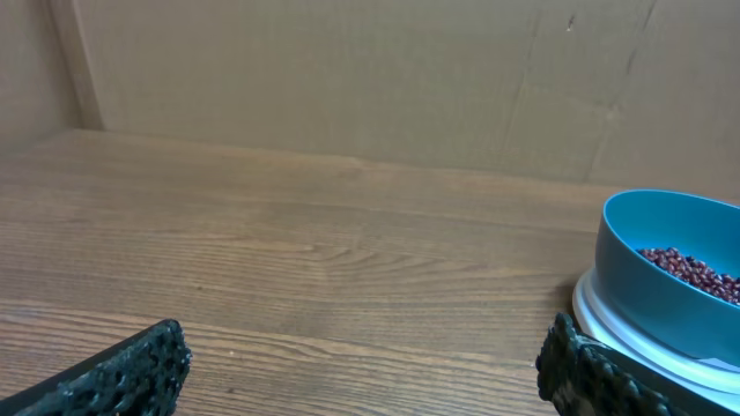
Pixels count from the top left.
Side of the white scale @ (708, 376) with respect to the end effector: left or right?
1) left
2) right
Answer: 2)
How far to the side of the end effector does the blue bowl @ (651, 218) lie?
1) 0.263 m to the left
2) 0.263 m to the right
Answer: 2)
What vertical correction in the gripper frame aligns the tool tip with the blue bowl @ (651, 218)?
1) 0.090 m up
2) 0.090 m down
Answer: 2)
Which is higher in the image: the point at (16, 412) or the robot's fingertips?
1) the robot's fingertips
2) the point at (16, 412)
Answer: 1)
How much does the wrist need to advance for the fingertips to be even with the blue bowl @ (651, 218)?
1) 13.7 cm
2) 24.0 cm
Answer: 2)
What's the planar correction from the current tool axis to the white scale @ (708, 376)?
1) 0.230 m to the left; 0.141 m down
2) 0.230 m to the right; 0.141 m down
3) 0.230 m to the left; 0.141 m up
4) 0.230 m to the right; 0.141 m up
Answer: 2)
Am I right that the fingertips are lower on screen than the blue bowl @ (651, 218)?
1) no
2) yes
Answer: 2)
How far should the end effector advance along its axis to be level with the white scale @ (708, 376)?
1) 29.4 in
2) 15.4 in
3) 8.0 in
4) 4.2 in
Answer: 4)
